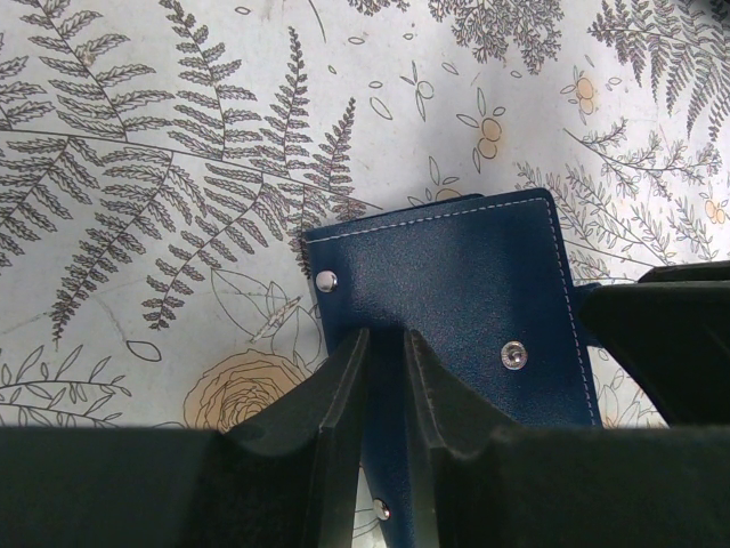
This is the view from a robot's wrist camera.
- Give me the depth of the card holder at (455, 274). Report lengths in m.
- 0.152 meters
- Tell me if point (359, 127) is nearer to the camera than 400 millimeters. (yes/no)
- yes
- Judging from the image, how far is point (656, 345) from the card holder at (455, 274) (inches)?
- 2.3 inches
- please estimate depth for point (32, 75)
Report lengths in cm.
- 12.6 centimeters
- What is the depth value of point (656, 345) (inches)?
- 4.9 inches
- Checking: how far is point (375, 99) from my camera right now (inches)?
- 6.6 inches
